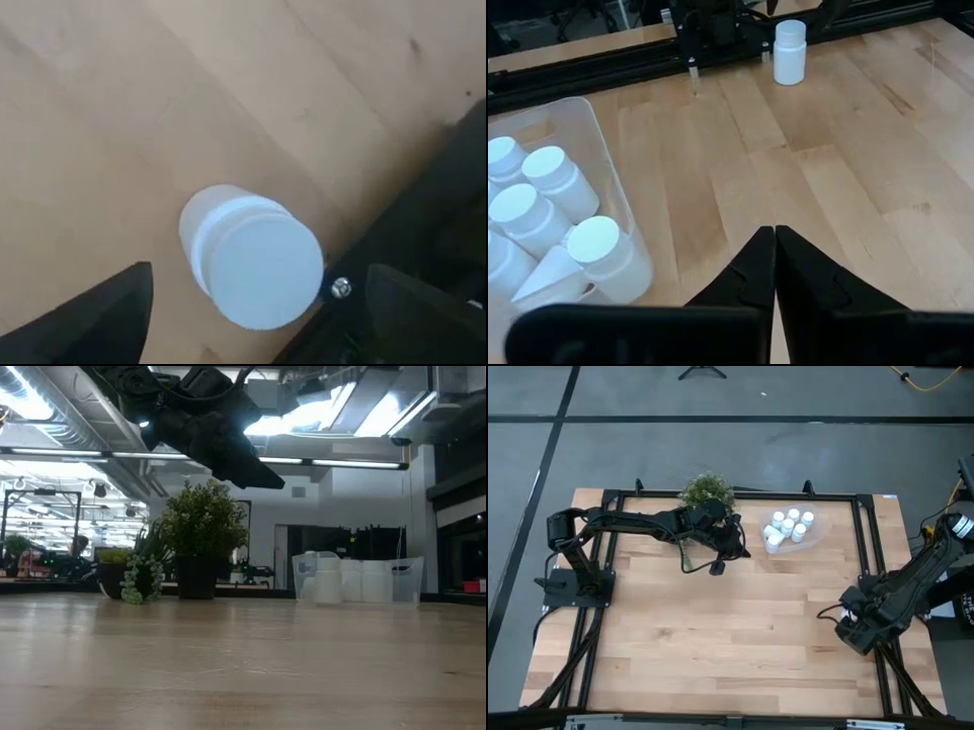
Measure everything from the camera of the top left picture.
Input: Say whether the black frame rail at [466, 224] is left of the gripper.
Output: No.
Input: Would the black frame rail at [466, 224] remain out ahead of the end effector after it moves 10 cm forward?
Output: No.
